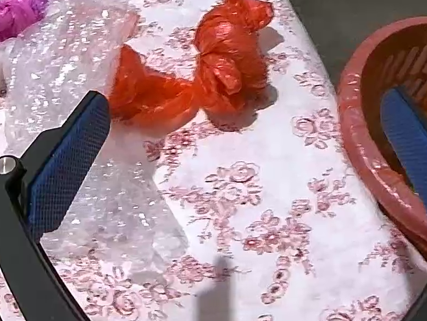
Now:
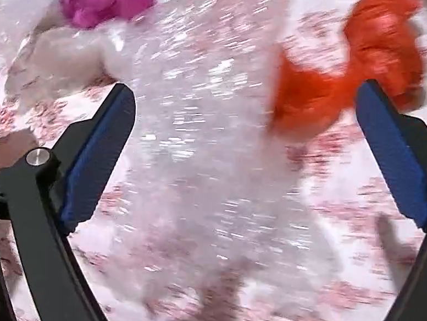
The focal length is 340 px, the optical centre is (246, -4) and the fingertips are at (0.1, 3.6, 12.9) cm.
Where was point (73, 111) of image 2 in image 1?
out of view
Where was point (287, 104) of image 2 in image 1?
[141, 104]
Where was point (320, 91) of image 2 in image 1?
[173, 93]
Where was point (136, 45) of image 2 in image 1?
[14, 56]
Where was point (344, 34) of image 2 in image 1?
[195, 44]
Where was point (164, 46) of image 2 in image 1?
[33, 55]
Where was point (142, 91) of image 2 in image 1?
[14, 88]
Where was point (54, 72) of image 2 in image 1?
out of view
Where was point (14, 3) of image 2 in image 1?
out of view
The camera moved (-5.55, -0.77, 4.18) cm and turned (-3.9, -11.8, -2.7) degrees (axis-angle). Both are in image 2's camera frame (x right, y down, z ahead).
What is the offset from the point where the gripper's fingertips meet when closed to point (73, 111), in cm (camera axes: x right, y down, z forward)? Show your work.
Same point in image 1: out of view, so can't triangulate
Depth ~ 23.2 cm
Right of the camera ~ -13.6 cm
Down from the camera ~ 9.1 cm
Offset = (right, down, depth) - fingertips = (-13.6, 9.1, 23.2) - (0.1, 3.6, 12.9) = (-13.7, 5.5, 10.3) cm
Between the fingers? no
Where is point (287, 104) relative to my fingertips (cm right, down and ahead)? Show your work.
Same point in image 1: (141, 104)
Lens distortion: too large to triangulate
Depth ~ 19.9 cm
Right of the camera ~ 2.5 cm
Down from the camera ~ 6.6 cm
Offset = (right, down, depth) - fingertips = (2.5, 6.6, 19.9) - (0.1, 3.6, 12.9) = (2.4, 3.0, 7.0) cm
Between the fingers? no
